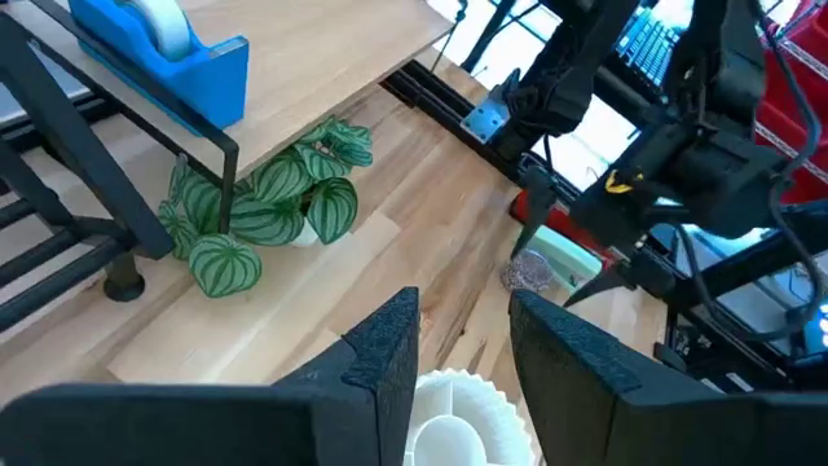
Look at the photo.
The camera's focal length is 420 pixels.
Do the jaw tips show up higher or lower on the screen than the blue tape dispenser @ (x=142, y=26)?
lower
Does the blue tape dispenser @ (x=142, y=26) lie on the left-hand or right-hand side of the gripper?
left
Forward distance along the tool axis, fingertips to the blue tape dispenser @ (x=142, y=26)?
~18.9 centimeters
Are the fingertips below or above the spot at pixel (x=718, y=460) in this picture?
above
